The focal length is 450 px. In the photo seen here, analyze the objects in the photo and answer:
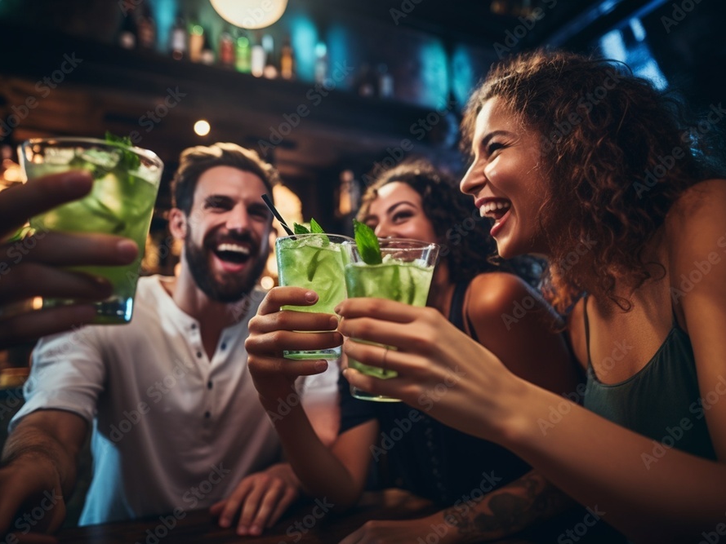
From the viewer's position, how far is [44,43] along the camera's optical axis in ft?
11.1

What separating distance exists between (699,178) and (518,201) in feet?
1.55

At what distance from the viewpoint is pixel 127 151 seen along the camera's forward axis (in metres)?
0.83

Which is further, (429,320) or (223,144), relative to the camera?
(223,144)

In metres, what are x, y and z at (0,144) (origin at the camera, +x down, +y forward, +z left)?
(-1.11, 3.84, 3.17)

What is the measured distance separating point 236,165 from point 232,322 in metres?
0.91

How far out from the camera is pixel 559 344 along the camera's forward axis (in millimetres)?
1686

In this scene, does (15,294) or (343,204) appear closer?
(15,294)

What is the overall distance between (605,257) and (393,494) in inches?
42.7

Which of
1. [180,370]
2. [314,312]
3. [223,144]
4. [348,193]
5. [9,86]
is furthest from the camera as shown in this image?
[348,193]

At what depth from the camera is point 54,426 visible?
164 centimetres

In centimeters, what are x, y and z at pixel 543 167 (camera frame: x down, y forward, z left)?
(-34, 147, -58)

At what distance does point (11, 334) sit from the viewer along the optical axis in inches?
29.3

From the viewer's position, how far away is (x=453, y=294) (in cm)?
191

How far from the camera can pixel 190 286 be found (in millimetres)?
2431

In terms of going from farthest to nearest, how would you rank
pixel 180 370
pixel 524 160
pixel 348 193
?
pixel 348 193, pixel 180 370, pixel 524 160

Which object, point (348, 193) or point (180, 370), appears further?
point (348, 193)

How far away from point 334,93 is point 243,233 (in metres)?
2.56

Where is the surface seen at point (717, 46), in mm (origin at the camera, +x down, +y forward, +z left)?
(-1709, 3459, -2683)

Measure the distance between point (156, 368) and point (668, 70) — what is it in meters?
4.44

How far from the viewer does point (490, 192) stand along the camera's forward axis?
1.50 meters

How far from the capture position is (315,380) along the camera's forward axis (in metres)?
2.12

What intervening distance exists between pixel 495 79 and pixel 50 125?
4.10m
